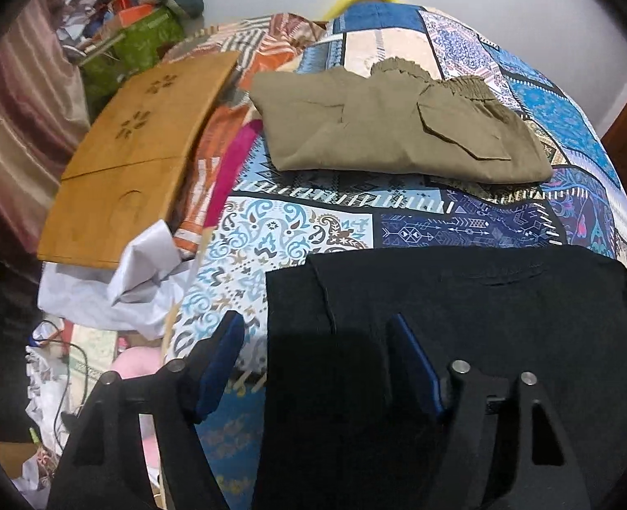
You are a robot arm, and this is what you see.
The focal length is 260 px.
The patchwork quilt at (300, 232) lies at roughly 19.0 cm from the camera.
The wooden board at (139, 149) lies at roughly 30.4 cm from the camera.
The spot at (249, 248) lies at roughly 17.7 cm from the camera.
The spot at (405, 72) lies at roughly 22.2 cm from the camera.
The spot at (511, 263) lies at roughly 15.5 cm from the camera.
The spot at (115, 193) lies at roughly 27.8 cm from the camera.
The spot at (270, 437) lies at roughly 9.7 cm from the camera.
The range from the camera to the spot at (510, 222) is 20.2 cm.
